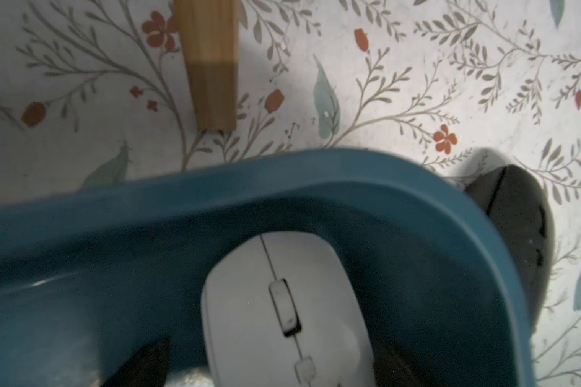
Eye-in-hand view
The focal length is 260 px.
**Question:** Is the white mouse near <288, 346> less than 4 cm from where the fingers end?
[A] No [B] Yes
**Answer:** B

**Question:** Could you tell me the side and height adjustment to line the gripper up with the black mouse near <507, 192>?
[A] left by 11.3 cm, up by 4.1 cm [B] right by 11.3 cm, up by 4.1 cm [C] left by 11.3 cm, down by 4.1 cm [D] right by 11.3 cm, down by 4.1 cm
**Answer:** B

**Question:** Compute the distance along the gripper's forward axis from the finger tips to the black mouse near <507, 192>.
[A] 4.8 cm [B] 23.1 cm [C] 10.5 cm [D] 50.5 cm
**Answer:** A

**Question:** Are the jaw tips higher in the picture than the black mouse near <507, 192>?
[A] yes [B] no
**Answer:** B

